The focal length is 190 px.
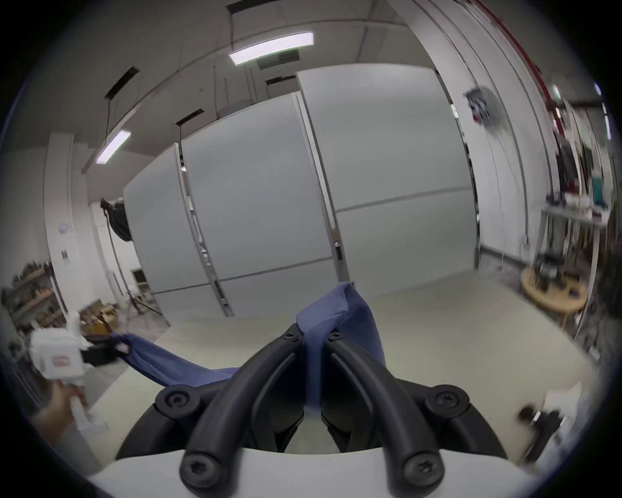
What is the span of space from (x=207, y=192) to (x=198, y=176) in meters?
0.16

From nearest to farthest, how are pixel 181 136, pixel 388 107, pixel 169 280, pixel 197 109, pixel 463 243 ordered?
pixel 388 107, pixel 463 243, pixel 169 280, pixel 197 109, pixel 181 136

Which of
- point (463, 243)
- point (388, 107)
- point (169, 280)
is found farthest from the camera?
point (169, 280)

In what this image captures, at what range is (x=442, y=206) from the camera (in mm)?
1124

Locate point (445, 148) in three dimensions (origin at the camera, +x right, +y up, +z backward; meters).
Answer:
(1.005, 0.755, -1.016)

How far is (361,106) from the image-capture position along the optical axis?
3.257ft

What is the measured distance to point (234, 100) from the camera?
4861 millimetres

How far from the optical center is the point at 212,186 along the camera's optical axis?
1.20 meters

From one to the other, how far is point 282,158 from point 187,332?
1.27 meters

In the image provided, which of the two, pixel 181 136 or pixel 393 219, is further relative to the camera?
pixel 181 136

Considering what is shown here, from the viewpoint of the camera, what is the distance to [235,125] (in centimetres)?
108.3

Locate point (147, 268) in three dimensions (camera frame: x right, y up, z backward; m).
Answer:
(-1.700, -0.199, -1.430)

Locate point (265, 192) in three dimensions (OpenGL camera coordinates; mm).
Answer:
(-310, 380, -1196)

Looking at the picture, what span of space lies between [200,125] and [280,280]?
793.1cm

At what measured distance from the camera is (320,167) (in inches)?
44.74

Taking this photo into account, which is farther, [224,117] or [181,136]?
[181,136]

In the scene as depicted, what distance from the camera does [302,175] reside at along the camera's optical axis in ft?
3.79

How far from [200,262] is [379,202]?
142.7 cm

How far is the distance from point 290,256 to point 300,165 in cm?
62.5

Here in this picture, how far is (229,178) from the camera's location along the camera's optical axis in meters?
1.18

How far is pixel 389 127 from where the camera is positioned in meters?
1.02

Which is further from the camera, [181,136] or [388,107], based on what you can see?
[181,136]

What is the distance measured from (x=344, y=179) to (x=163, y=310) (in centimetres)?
217.6
